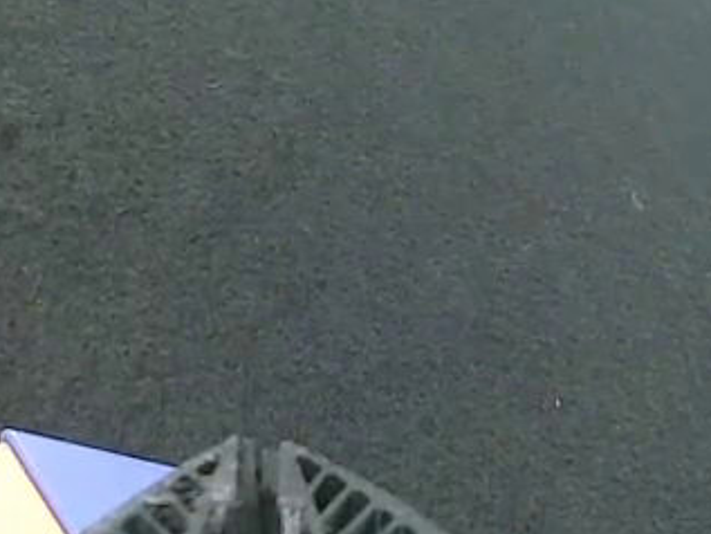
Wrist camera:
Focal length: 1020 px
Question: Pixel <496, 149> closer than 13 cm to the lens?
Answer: No.

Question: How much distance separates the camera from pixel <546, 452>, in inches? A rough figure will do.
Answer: 9 in.

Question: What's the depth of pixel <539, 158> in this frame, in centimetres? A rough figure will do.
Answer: 28 cm.

